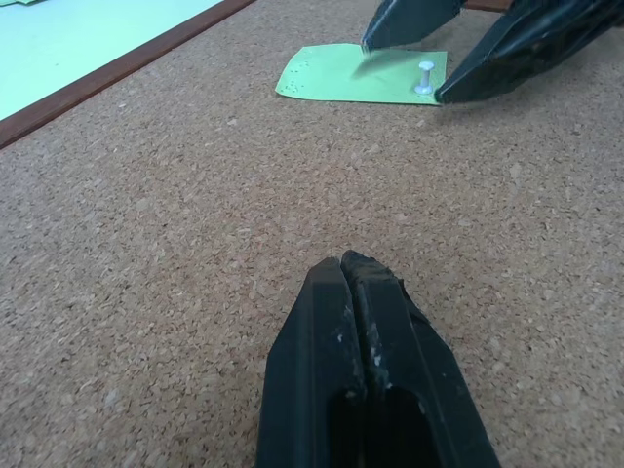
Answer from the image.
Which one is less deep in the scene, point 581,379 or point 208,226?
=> Point 581,379.
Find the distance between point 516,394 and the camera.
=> Approximately 8.7cm.
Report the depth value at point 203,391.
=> Approximately 9.2cm.
